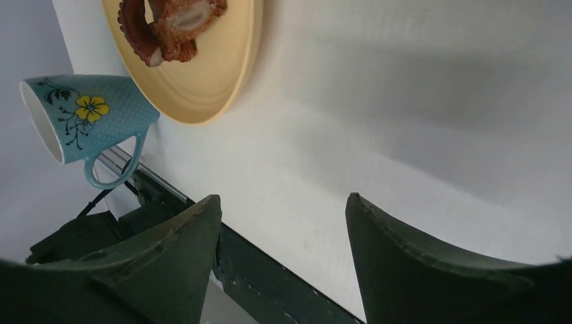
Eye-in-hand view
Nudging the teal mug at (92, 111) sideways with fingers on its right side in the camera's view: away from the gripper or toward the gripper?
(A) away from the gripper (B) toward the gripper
(A)

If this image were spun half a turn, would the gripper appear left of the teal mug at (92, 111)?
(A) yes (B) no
(A)

